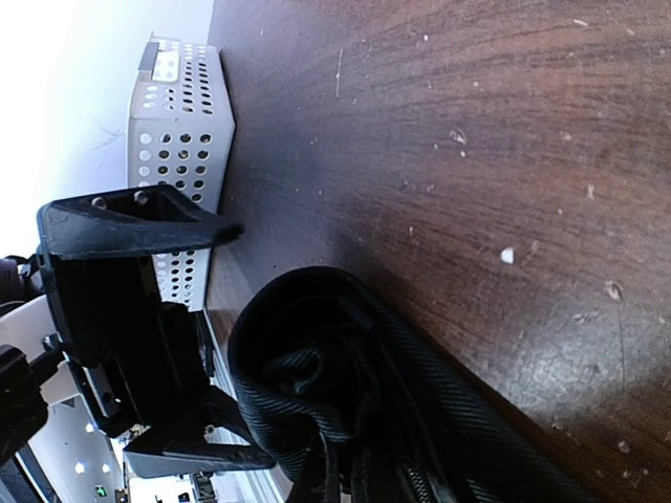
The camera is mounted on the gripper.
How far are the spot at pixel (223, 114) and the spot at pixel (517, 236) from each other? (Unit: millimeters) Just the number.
249
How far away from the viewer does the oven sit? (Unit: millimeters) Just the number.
no oven in view
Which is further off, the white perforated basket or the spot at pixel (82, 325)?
white perforated basket
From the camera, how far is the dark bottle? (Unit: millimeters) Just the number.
not in view
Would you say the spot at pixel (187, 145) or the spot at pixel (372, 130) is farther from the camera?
spot at pixel (187, 145)
